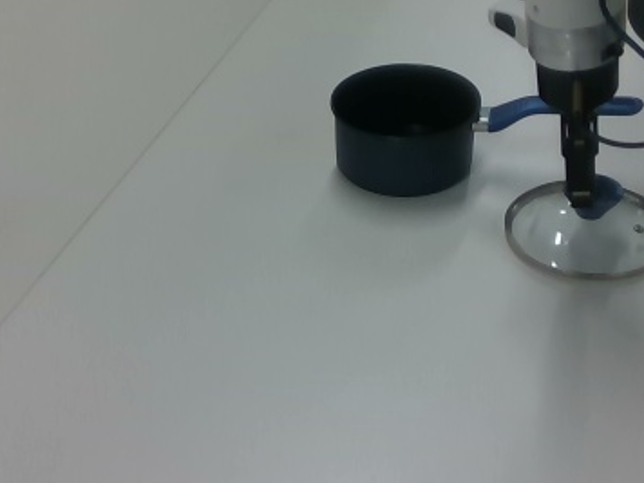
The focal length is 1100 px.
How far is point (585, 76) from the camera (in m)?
1.007
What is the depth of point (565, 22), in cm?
96.1
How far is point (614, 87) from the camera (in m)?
1.034
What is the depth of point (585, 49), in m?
0.977
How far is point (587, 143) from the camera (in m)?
1.026
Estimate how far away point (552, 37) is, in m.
0.977
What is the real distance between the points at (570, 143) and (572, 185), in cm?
4.7
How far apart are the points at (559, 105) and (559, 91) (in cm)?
1.8
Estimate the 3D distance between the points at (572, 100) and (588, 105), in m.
0.017
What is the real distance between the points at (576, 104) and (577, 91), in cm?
1.5
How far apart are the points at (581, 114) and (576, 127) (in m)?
0.016
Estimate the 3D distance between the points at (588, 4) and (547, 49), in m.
0.060
